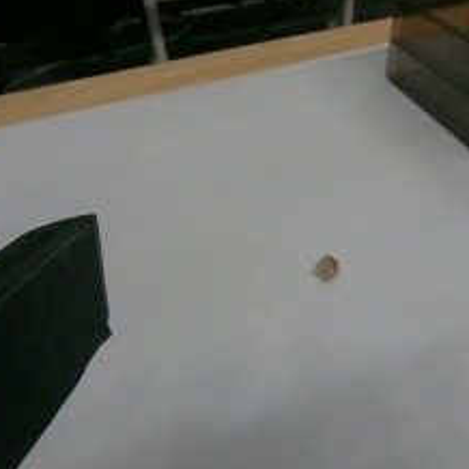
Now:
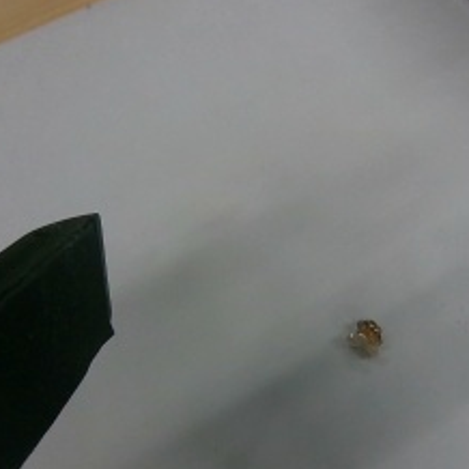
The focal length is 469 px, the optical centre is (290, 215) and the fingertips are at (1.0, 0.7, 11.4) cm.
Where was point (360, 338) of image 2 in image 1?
[322, 267]
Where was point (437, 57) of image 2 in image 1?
[396, 136]
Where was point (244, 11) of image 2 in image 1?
[271, 103]
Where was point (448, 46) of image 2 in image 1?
[404, 132]
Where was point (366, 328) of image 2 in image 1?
[328, 261]
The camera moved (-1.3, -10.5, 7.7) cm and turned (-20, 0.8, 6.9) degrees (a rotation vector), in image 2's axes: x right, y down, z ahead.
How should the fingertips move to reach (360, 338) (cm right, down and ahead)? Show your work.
Same point in image 1: (322, 267)
Lens distortion: small
Without the rotation = (322, 267) rotated by (20, -0.8, -6.9) degrees = (312, 97)
Shift in y = 97 − 338 = -241 px
Pixels from centre = 97 − 215 = -118 px
Depth = (focal length × move down − pixels from centre × move ahead) / shift = (469 × (-10.5) − (-118) × 7.7) / (-241) = (-4924.5 − (-908.6)) / (-241) = -4015.9 / (-241) = 16.7 cm
Right of the camera = (x − centre x) × depth / focal length = (360 − 290) × 16.7 / 469 = 2.5 cm
Down from the camera = (y − centre y) × depth / focal length = (338 − 215) × 16.7 / 469 = 4.4 cm
Offset = (right, down, depth) − fingertips = (2.5, 4.4, 16.7) − (1.0, 0.7, 11.4) = (1.5, 3.7, 5.3) cm
Is that point where the fingertips would close? no
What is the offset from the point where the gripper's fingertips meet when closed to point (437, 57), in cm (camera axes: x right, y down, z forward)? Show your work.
Same point in image 1: (396, 136)
Lens distortion: small
Without the rotation = (396, 136) rotated by (20, -0.8, -6.9) degrees = (381, -64)
Shift in y = -64 − 57 = -121 px
Pixels from centre = -64 − 215 = -279 px
Depth = (focal length × move down − pixels from centre × move ahead) / shift = (469 × (-10.5) − (-279) × 7.7) / (-121) = (-4924.5 − (-2148.3)) / (-121) = -2776.2 / (-121) = 22.9 cm
Right of the camera = (x − centre x) × depth / focal length = (437 − 290) × 22.9 / 469 = 7.2 cm
Down from the camera = (y − centre y) × depth / focal length = (57 − 215) × 22.9 / 469 = -7.7 cm
Offset = (right, down, depth) − fingertips = (7.2, -7.7, 22.9) − (1.0, 0.7, 11.4) = (6.2, -8.4, 11.5) cm
Is that point where the fingertips would close? no
